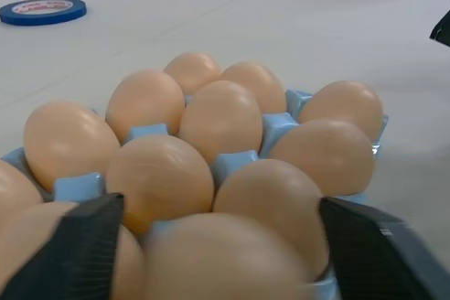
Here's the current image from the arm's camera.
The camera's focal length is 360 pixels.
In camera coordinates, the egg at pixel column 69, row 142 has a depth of one hundred sixty-one millimetres.
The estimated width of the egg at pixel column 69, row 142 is forty millimetres.
